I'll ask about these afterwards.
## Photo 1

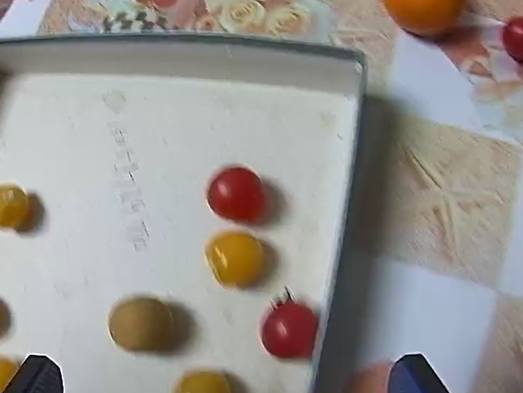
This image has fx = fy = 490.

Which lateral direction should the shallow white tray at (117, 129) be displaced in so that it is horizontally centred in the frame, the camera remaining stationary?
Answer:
Right.
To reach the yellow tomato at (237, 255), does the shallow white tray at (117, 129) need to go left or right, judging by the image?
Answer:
Right.
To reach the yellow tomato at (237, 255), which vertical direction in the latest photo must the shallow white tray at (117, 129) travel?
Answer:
Down.
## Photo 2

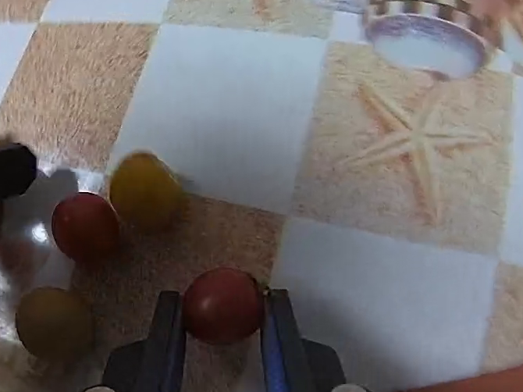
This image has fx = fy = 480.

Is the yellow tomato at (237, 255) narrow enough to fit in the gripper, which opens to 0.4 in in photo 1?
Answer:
No.
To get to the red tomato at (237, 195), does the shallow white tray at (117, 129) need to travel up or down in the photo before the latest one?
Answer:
Down.
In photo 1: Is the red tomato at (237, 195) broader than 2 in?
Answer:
No.
